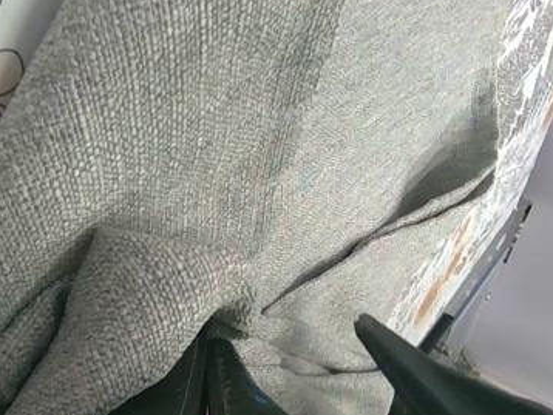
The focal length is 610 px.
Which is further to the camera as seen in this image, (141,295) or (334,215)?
(334,215)

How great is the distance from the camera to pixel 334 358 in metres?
0.242

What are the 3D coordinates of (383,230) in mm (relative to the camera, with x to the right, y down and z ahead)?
(42, 10, 246)

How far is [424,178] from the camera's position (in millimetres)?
277

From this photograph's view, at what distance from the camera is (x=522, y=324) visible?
30.36 inches

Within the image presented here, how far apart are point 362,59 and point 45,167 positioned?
109 millimetres

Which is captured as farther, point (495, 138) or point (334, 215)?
point (495, 138)

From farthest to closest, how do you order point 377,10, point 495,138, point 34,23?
1. point 495,138
2. point 377,10
3. point 34,23

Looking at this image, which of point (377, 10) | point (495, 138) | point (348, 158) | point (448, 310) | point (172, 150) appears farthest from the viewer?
point (448, 310)

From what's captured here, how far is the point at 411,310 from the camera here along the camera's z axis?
16.10 inches

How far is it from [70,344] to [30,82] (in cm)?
4.0

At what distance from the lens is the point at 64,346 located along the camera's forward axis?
0.305 feet

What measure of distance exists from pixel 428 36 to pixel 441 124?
0.061 meters

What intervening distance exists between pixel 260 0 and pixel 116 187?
3.7cm

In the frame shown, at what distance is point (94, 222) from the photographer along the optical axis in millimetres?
98

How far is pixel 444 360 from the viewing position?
67.3cm

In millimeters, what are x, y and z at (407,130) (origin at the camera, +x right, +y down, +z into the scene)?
(46, -27, 229)

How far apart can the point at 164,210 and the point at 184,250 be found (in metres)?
0.013

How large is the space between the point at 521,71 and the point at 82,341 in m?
0.344

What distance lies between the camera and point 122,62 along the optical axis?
0.089 metres

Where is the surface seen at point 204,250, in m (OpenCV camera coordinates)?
(-0.013, 0.008, 0.109)

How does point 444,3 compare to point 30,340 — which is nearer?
point 30,340

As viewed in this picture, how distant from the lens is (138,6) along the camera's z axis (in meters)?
0.087
